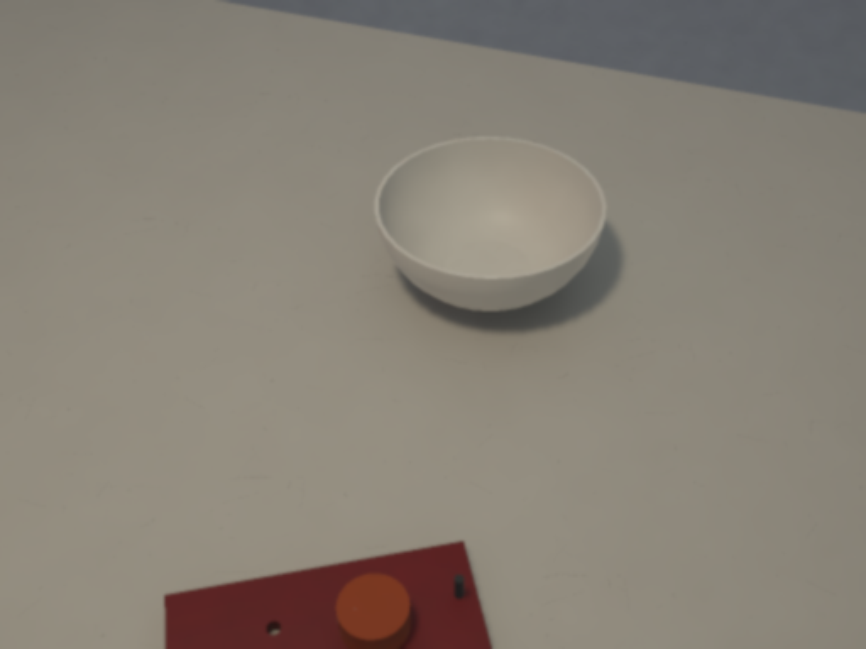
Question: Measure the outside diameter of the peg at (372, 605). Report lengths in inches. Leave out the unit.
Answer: 1.7

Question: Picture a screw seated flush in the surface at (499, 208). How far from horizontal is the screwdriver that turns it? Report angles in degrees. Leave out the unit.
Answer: 45

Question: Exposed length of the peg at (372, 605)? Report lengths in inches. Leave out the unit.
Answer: 0.8

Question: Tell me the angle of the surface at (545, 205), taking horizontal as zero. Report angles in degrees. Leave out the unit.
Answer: 54

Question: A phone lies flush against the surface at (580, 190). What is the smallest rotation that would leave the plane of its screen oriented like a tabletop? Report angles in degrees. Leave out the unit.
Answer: 77

